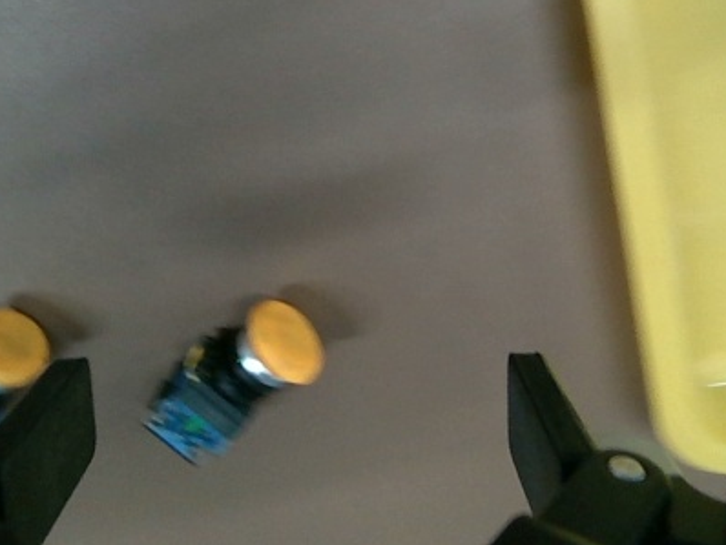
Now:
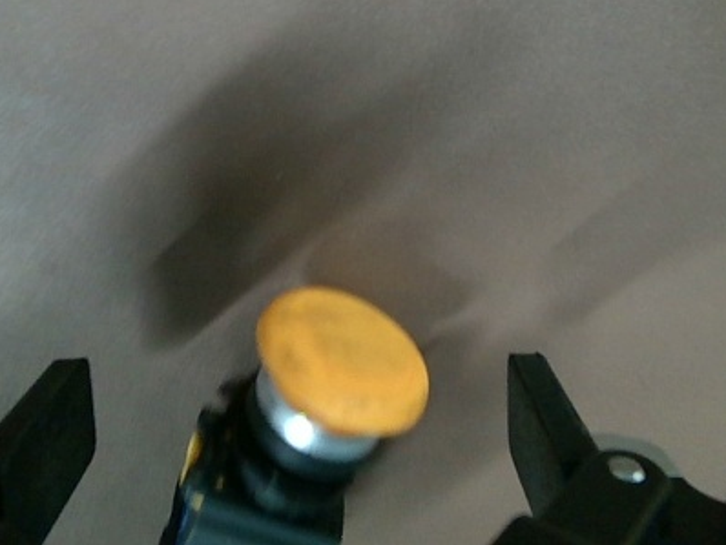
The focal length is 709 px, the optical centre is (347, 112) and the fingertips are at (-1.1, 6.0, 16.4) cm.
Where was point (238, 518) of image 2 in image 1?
[209, 393]
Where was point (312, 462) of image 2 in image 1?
[254, 381]
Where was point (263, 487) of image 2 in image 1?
[227, 383]
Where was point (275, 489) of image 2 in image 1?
[233, 386]
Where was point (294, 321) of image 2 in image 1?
[267, 318]
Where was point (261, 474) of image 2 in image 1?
[228, 378]
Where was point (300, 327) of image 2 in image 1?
[269, 322]
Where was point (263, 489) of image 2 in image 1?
[226, 384]
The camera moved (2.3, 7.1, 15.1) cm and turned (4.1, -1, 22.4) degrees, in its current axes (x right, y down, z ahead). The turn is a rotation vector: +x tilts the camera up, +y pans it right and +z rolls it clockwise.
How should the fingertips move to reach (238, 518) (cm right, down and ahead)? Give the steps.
Same point in image 1: (209, 393)
Lens distortion: small
Without the rotation = (209, 393) rotated by (-4.1, 1, -22.4) degrees = (348, 482)
Shift in x = 348 - 238 = 110 px
Pixels from centre = 348 - 347 = 1 px
Depth = (focal length * move right - pixels from centre * move ahead) / shift = (709 * 2.3 - 1 * 15.1) / 110 = (1630.7 - 15.1) / 110 = 1615.6 / 110 = 14.7 cm
Right of the camera ≈ -2.3 cm
Down from the camera ≈ 8.6 cm
From the fingertips = (right, down, depth) - fingertips = (-2.3, 8.6, 14.7) - (-1.1, 6.0, 16.4) = (-1.2, 2.6, -1.7) cm
Would closing now pinch that exact spot? no
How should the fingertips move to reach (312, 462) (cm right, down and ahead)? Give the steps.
Same point in image 1: (254, 381)
Lens distortion: small
Without the rotation = (254, 381) rotated by (-4.1, 1, -22.4) degrees = (386, 453)
Shift in x = 386 - 312 = 74 px
Pixels from centre = 386 - 347 = 39 px
Depth = (focal length * move right - pixels from centre * move ahead) / shift = (709 * 2.3 - 39 * 15.1) / 74 = (1630.7 - 588.9) / 74 = 1041.8 / 74 = 14.1 cm
Right of the camera = (x - centre x) * depth / focal length = (312 - 347) * 14.1 / 709 = -0.7 cm
Down from the camera = (y - centre y) * depth / focal length = (462 - 112) * 14.1 / 709 = 7.0 cm
From the fingertips = (right, down, depth) - fingertips = (-0.7, 7.0, 14.1) - (-1.1, 6.0, 16.4) = (0.4, 1.0, -2.3) cm
Would closing now pinch that exact spot? yes
